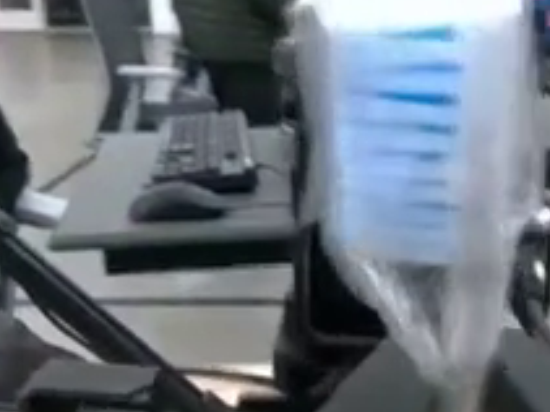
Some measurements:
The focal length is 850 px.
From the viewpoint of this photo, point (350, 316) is 23cm away.
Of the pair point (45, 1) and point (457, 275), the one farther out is point (45, 1).
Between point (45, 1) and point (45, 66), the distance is 38cm.
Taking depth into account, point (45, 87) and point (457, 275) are 490cm apart.
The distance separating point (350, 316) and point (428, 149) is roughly 14cm.
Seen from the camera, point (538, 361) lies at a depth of 9cm.
